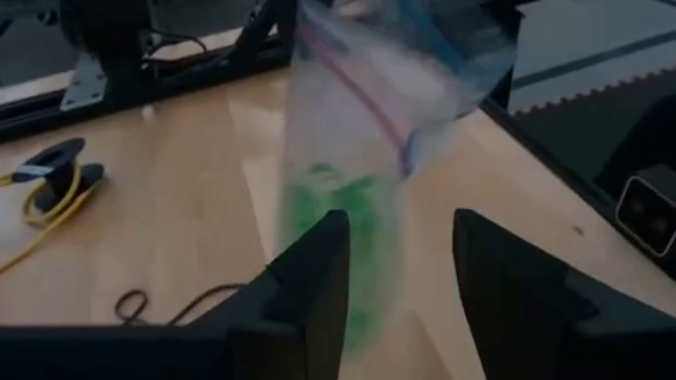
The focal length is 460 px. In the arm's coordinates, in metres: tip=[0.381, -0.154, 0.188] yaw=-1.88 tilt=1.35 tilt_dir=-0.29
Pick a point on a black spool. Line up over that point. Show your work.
Black spool: at (48, 165)
Where the gripper would land: below the picture
Gap right in the picture ≈ -0.311 m
Gap up in the picture ≈ 0.255 m
Picture right, in the arm's axes = (cos(yaw), sin(yaw)) = (cos(-1.88), sin(-1.88)) = (-0.304, -0.953)
Picture up, in the arm's axes = (-sin(yaw), cos(yaw)) = (0.953, -0.304)
Move = gap right * picture right + gap up * picture up = -0.311 * (-0.304, -0.953) + 0.255 * (0.953, -0.304) = (0.338, 0.219) m
Target = tip + move = (0.381, -0.154) + (0.338, 0.219) = (0.719, 0.065) m
Distance to move = sqrt(0.338^2 + 0.219^2) = 0.403 m
Already lined up (within 0.02 m)? 0.403 >= 0.02, so no
